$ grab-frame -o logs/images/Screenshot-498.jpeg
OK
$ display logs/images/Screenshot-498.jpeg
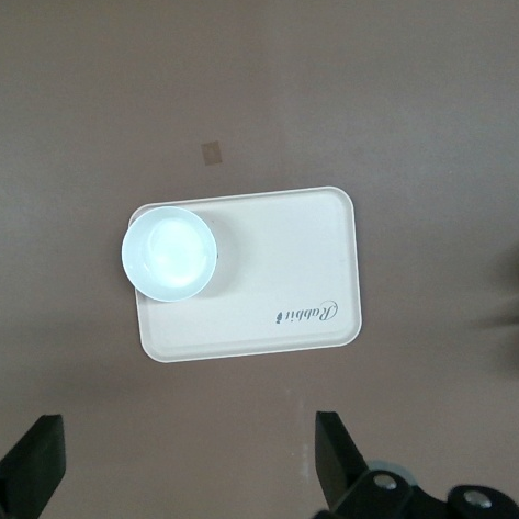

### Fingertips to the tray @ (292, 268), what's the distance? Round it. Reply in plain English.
Estimated at 44 cm.

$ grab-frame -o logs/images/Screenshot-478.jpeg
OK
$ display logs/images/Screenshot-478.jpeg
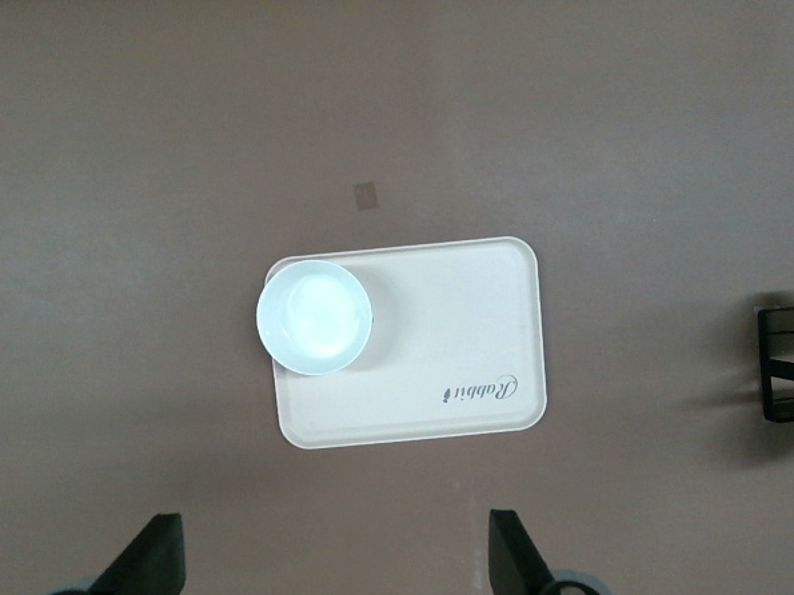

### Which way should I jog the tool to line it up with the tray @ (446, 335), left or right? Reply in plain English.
Pretty sure it's right.

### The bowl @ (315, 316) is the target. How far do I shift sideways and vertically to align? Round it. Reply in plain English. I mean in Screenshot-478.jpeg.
Move 5 cm left and 4 cm up.

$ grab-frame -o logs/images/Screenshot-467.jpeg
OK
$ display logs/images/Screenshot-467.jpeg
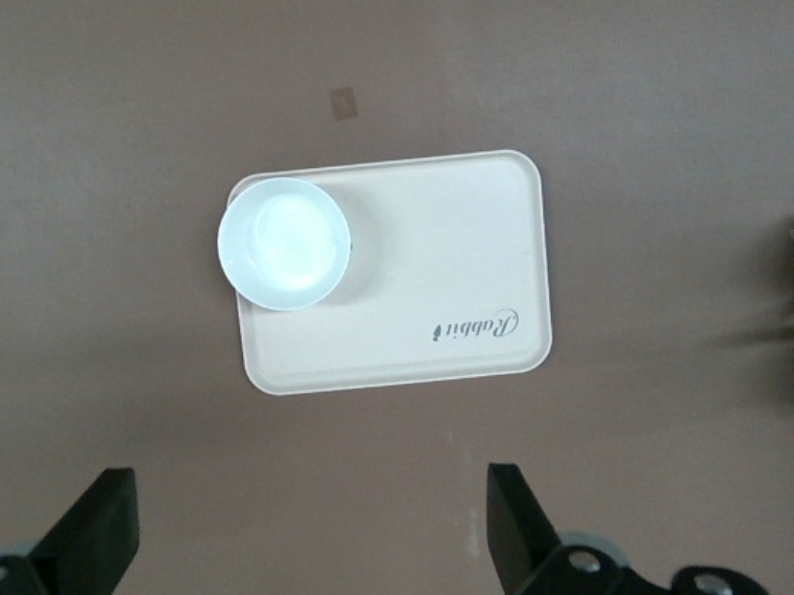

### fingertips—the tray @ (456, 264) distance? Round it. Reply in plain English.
My estimate: 44 cm.

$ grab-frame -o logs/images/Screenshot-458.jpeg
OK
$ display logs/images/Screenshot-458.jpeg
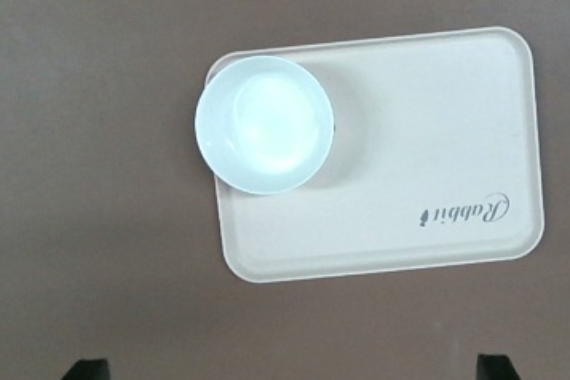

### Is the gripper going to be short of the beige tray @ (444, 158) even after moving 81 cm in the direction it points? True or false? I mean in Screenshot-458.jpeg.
False.

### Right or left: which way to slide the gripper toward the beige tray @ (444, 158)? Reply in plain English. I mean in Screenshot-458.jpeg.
Right, as far as I can tell.

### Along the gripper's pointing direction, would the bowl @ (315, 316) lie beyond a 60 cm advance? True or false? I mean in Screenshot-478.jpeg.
False.

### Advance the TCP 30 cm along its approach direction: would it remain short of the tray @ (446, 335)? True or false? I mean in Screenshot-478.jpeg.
True.

